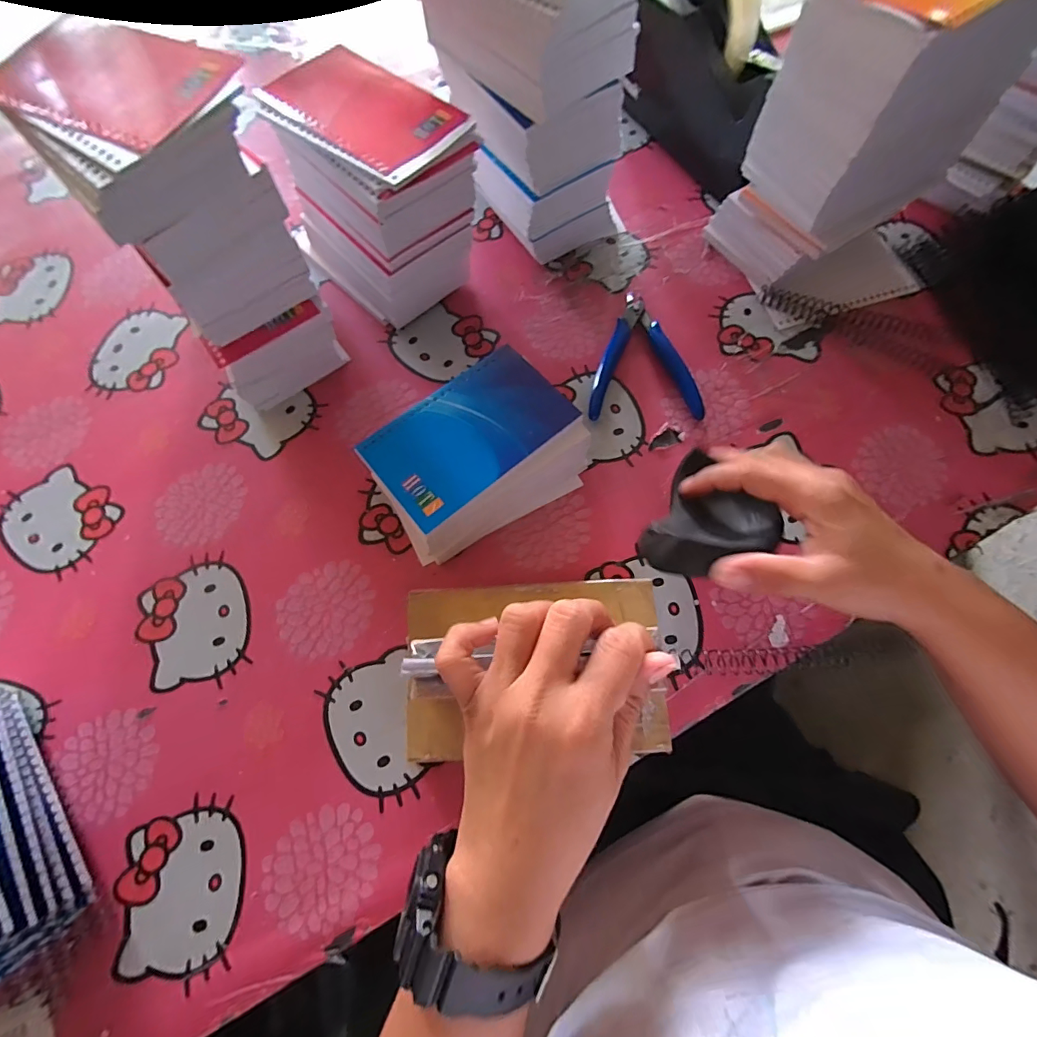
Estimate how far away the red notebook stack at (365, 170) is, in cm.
36.9
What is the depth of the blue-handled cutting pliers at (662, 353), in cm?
37.9
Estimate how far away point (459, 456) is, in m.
0.30
